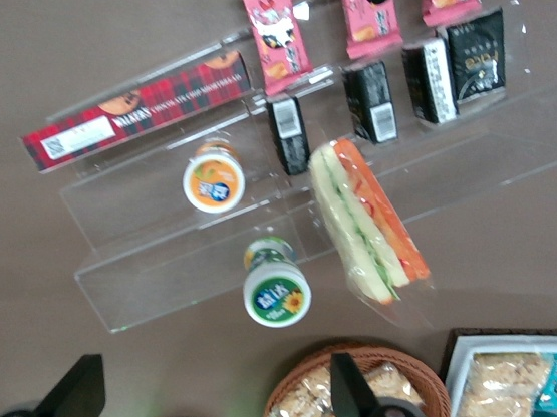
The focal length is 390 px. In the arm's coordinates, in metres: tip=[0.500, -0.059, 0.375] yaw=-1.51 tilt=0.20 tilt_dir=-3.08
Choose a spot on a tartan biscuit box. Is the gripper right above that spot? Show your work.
Tartan biscuit box: pixel (215, 82)
Spot straight below the gripper: (235, 208)
Gap right in the image ≈ -0.017 m
Gap up in the image ≈ 0.111 m
Image right, in the arm's axes = (cos(yaw), sin(yaw)) = (cos(-1.51), sin(-1.51)) = (0.061, -0.998)
Image up, in the arm's axes = (-sin(yaw), cos(yaw)) = (0.998, 0.061)
Move = gap right * image right + gap up * image up = -0.017 * (0.061, -0.998) + 0.111 * (0.998, 0.061) = (0.110, 0.024) m
Target = tip + move = (0.500, -0.059) + (0.110, 0.024) = (0.610, -0.035) m
Distance to move = sqrt(0.110^2 + 0.024^2) = 0.113 m
Lined up (within 0.02 m)? 0.113 >= 0.02, so no
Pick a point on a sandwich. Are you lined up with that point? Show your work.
Sandwich: pixel (382, 261)
Spot straight below the gripper: (235, 208)
Gap right in the image ≈ 0.117 m
Gap up in the image ≈ -0.026 m
Image right, in the arm's axes = (cos(yaw), sin(yaw)) = (cos(-1.51), sin(-1.51)) = (0.061, -0.998)
Image up, in the arm's axes = (-sin(yaw), cos(yaw)) = (0.998, 0.061)
Move = gap right * image right + gap up * image up = 0.117 * (0.061, -0.998) + (-0.026) * (0.998, 0.061) = (-0.019, -0.118) m
Target = tip + move = (0.500, -0.059) + (-0.019, -0.118) = (0.481, -0.177) m
Distance to move = sqrt((-0.019)^2 + (-0.118)^2) = 0.120 m
Lined up (within 0.02 m)? 0.120 >= 0.02, so no
